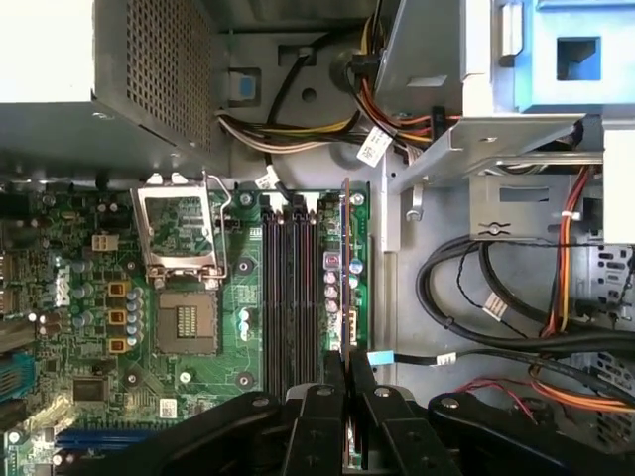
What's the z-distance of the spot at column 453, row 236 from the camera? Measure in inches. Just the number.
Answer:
10.3
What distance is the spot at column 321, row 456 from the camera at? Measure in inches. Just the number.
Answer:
3.1
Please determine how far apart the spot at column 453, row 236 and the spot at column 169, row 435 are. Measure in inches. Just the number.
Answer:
8.6
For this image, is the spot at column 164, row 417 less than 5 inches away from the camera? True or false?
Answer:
false
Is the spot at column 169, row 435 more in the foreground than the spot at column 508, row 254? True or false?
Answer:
true
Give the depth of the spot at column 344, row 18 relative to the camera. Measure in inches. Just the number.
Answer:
9.6
